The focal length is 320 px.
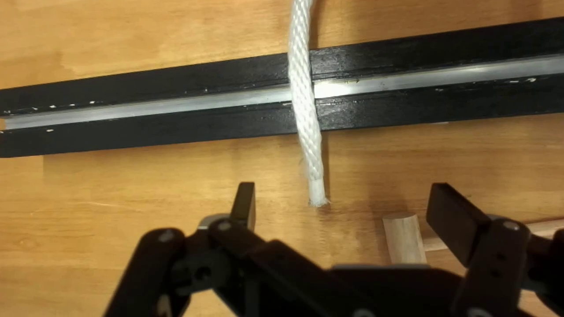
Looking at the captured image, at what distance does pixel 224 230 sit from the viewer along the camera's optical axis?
11.2cm

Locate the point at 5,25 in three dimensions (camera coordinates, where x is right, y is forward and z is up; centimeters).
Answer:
(-33.7, 39.3, 16.4)

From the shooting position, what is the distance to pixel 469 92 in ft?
0.787

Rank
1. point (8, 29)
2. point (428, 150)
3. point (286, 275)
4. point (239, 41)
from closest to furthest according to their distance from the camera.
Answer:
point (286, 275)
point (428, 150)
point (239, 41)
point (8, 29)

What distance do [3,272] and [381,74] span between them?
18.75 inches

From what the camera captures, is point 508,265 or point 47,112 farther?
point 47,112

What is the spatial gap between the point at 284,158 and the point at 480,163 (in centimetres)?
17.8

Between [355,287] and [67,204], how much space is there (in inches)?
15.37

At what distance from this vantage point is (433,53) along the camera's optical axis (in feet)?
0.807

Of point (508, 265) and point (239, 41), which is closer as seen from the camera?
point (508, 265)

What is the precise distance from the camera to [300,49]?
257 mm

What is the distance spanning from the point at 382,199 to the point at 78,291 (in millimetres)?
349

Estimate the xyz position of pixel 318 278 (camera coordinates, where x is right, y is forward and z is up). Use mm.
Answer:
(9, 82, -30)

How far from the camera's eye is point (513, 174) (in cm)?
28.3

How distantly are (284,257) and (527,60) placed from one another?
9.77 inches

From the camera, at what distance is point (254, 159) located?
32.9 centimetres

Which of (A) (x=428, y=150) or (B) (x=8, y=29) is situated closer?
(A) (x=428, y=150)

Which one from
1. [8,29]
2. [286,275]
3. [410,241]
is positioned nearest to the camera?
[286,275]

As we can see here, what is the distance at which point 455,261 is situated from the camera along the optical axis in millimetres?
289

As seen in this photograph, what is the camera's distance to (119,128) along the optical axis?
29.6 centimetres

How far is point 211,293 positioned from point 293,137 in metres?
0.181

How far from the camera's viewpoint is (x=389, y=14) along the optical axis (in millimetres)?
306

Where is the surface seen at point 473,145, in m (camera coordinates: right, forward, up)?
(0.170, 0.290, 0.013)
